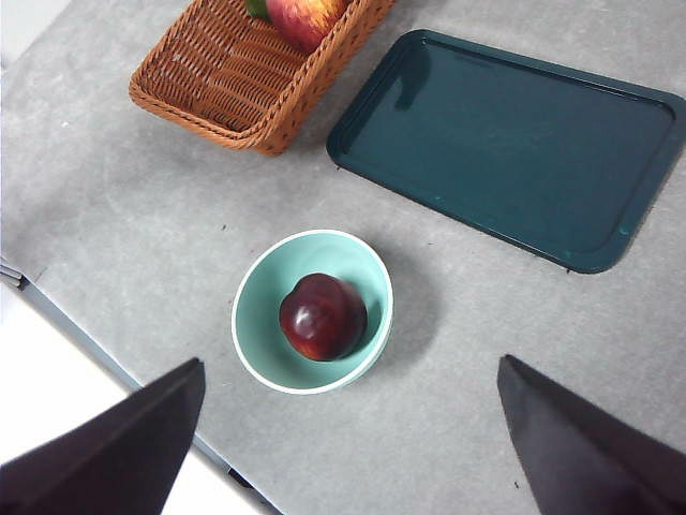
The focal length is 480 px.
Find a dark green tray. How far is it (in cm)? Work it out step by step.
Position in the image: (515, 141)
Edges: (373, 72), (656, 197)
Apparent size = √((656 - 373)² + (197 - 72)²) = 309 px
Real size ≈ 27.0 cm
Depth = focal length · real size / apparent size = 480 · 27.0 / 309 = 41.9 cm
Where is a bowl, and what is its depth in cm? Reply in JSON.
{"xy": [258, 343], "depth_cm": 37.1}
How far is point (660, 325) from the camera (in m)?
0.32
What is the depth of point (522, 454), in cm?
10.9
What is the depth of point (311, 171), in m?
0.46
